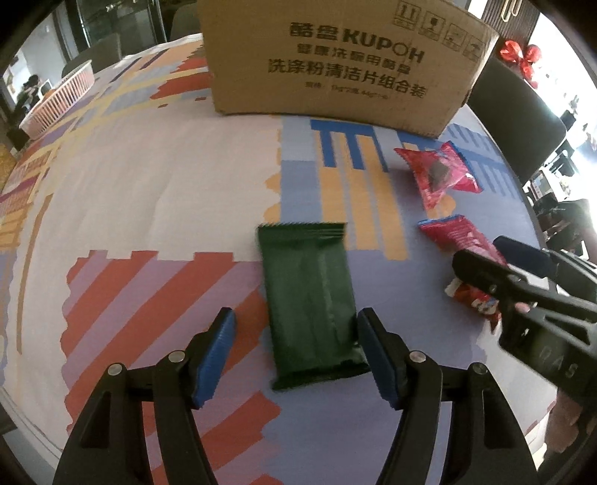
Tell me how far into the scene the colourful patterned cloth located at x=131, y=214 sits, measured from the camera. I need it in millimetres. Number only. 141
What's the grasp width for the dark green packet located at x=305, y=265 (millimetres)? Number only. 47
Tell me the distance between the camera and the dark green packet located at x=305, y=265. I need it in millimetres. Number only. 127
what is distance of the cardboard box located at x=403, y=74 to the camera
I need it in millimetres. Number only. 127
